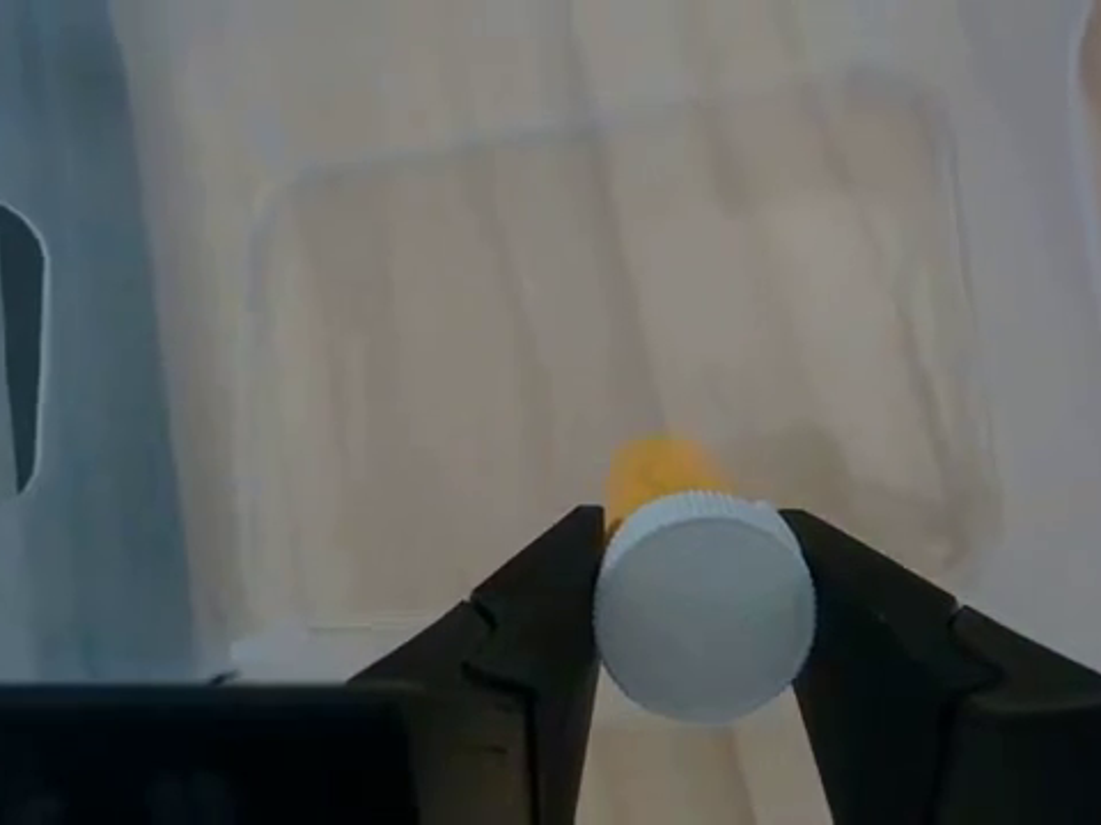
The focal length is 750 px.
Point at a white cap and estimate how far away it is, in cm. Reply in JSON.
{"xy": [703, 613], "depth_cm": 8.5}
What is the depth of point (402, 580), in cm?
17.9
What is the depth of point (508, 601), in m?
0.074
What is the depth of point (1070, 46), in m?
0.162
